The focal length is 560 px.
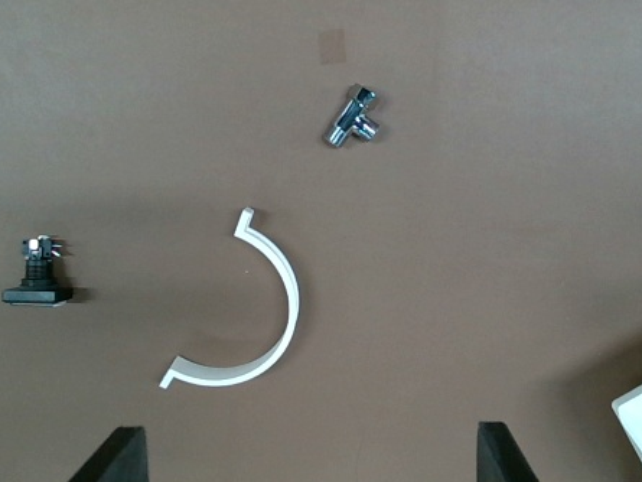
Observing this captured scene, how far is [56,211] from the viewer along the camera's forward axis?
21.05 inches

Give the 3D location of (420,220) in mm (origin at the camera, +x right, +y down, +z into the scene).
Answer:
(94, -20, 522)

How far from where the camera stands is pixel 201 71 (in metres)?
0.501

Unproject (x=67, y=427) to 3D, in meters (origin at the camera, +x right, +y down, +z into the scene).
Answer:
(-0.257, 0.189, 0.583)

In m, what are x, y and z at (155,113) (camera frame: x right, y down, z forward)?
(-0.150, -0.116, 0.511)

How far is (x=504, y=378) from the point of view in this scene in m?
0.554

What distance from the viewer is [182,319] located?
55.3cm

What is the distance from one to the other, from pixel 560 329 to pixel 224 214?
1.133 ft

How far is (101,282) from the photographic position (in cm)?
54.8

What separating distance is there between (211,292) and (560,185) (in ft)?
1.135

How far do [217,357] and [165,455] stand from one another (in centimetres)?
12.2

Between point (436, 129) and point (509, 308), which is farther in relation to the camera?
point (509, 308)

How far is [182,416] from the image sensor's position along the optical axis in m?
0.575

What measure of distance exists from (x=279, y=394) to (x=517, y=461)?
0.461m

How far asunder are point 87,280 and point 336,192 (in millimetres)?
254

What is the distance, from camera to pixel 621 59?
48.3 centimetres

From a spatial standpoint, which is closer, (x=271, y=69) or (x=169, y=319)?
(x=271, y=69)

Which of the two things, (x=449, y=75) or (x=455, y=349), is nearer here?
(x=449, y=75)

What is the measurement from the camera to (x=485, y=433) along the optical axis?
0.139m

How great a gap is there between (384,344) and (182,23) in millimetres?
351

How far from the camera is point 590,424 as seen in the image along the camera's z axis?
562 millimetres
